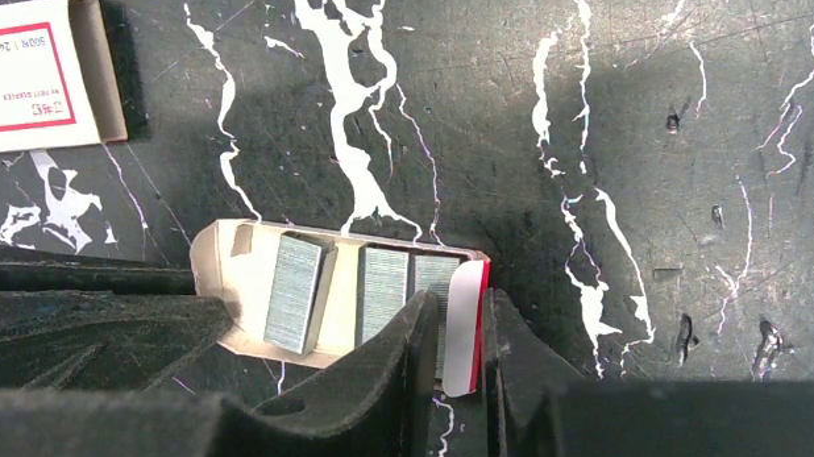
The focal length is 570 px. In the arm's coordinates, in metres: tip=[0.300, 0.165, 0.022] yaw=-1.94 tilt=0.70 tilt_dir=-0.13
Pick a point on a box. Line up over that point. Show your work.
Box: pixel (23, 87)
Where the gripper would land: (458, 300)
Gap right in the image: about -0.121 m
Gap up in the image: about 0.055 m
Image right, in the arm's axes = (cos(yaw), sin(yaw)) = (cos(-1.94), sin(-1.94)) = (-0.361, -0.933)
Image up, in the arm's axes = (-sin(yaw), cos(yaw)) = (0.933, -0.361)
Move = gap right * image right + gap up * image up = -0.121 * (-0.361, -0.933) + 0.055 * (0.933, -0.361) = (0.095, 0.093) m
Target = tip + move = (0.300, 0.165) + (0.095, 0.093) = (0.395, 0.258) m
Distance to move = sqrt(0.095^2 + 0.093^2) = 0.133 m
Lined up to begin with (within 0.02 m)? 0.133 >= 0.02, so no
